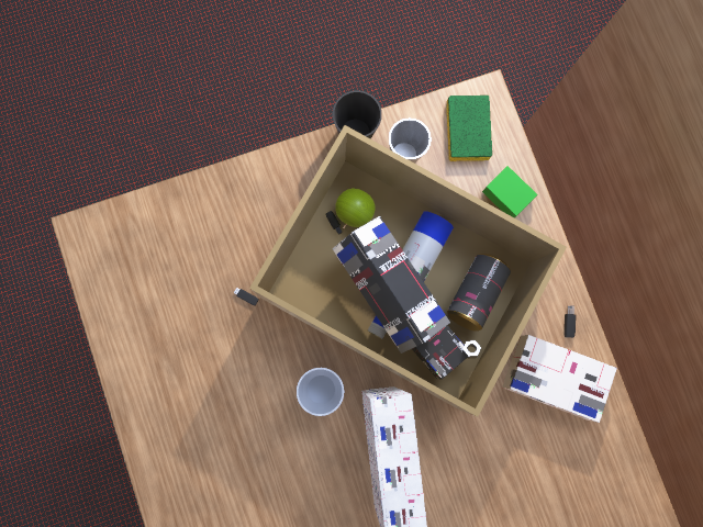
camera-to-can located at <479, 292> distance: 1.22m
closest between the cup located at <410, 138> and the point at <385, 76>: The cup located at <410, 138>
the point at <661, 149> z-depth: 1.31m
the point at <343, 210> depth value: 1.24m
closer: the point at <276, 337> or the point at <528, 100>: The point at <276, 337>
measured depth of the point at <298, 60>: 2.04m
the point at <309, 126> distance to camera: 2.02m
